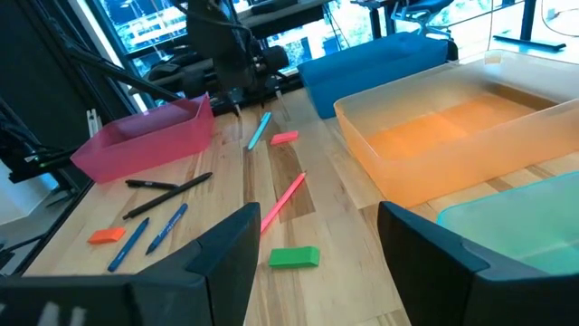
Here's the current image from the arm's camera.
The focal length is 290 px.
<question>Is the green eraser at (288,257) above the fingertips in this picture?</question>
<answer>No</answer>
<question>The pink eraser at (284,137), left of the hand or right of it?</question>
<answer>Left</answer>
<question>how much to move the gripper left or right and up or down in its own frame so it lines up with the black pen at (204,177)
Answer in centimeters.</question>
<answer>Left 16.0cm and down 13.2cm</answer>
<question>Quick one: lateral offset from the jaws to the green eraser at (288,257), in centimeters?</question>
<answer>Left 1.9cm</answer>
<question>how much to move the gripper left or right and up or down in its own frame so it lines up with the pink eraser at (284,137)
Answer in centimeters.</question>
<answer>Left 3.2cm and down 8.4cm</answer>
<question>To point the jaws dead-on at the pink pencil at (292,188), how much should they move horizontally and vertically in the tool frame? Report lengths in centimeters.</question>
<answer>Left 1.5cm and down 11.2cm</answer>
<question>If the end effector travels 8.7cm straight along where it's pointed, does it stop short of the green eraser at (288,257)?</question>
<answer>Yes</answer>
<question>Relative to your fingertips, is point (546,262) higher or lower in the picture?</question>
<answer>Lower</answer>
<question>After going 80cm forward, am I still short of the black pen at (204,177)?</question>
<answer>No</answer>
